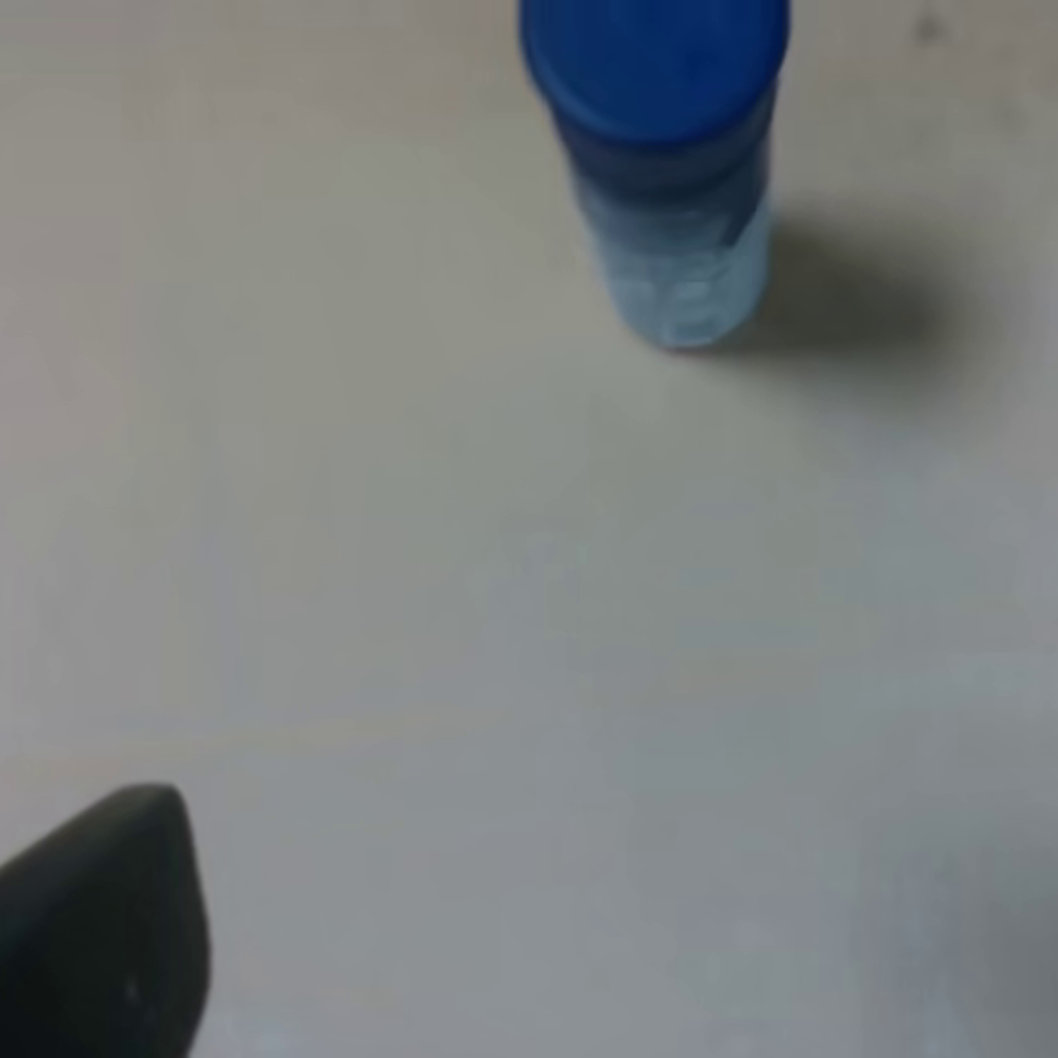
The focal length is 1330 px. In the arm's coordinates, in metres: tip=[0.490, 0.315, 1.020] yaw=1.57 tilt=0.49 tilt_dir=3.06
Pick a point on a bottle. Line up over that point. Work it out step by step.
Bottle: at (657, 89)
Where the gripper would land: (671, 711)
Gap right in the picture: about -0.005 m
Gap up in the picture: about 0.119 m
Picture right, in the arm's axes = (cos(yaw), sin(yaw)) = (cos(1.57), sin(1.57)) = (0.001, 1.000)
Picture up, in the arm's axes = (-sin(yaw), cos(yaw)) = (-1.000, 0.001)
Move = gap right * picture right + gap up * picture up = -0.005 * (0.001, 1.000) + 0.119 * (-1.000, 0.001) = (-0.119, -0.005) m
Target = tip + move = (0.490, 0.315) + (-0.119, -0.005) = (0.371, 0.310) m
Length of the move = sqrt((-0.119)^2 + (-0.005)^2) = 0.119 m
Lined up before moving (within 0.02 m)? 0.119 >= 0.02, so no
